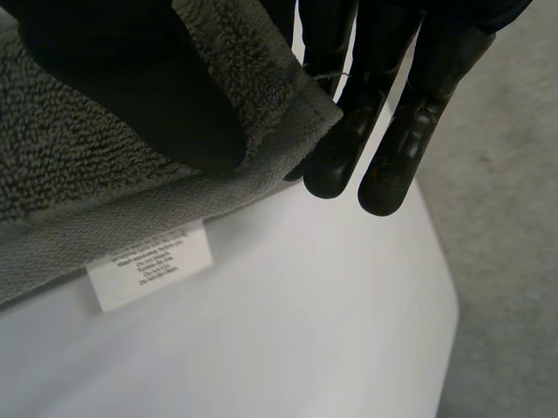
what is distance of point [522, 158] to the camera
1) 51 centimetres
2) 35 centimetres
1) 51 centimetres
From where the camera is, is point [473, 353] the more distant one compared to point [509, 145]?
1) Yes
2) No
1) Yes
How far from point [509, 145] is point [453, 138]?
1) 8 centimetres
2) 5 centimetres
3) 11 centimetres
1) 8 centimetres
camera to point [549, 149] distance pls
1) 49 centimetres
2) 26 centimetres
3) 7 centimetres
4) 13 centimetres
1) 49 centimetres
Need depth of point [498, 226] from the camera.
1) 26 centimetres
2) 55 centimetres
2) 55 centimetres
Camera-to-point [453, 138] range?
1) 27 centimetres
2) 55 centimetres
2) 55 centimetres
